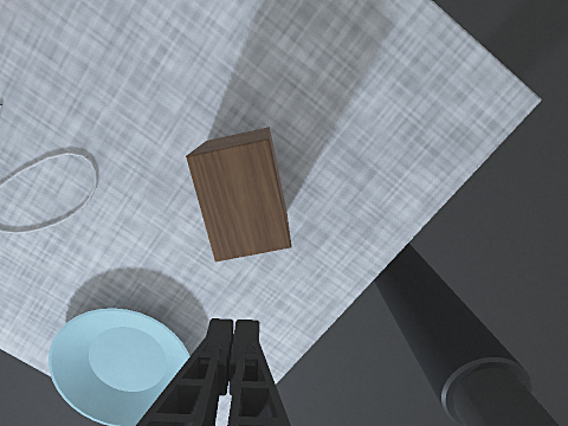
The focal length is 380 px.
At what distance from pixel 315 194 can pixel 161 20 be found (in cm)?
19.2

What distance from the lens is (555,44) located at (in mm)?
897

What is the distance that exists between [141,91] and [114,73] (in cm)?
2.6

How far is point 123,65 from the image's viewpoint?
0.303 metres

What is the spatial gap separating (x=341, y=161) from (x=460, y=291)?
0.915 meters

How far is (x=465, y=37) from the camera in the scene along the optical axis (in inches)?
12.11

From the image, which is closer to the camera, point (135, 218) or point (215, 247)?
point (215, 247)

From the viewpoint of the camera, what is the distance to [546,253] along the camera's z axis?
106.0 centimetres

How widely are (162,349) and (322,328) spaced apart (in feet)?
0.549

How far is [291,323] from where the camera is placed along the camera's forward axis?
0.384m

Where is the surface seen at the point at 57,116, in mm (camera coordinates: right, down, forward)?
(-196, -83, 313)

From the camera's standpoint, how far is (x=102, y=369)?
39.0 cm

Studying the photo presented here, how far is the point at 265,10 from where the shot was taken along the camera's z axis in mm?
295

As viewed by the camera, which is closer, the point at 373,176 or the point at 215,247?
the point at 215,247

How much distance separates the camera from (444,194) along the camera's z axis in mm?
347

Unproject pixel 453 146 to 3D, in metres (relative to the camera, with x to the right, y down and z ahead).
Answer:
(0.146, -0.058, 0.334)

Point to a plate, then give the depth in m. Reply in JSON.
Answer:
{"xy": [114, 363], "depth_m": 0.388}

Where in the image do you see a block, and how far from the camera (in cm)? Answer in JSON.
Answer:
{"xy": [240, 194], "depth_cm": 25.3}
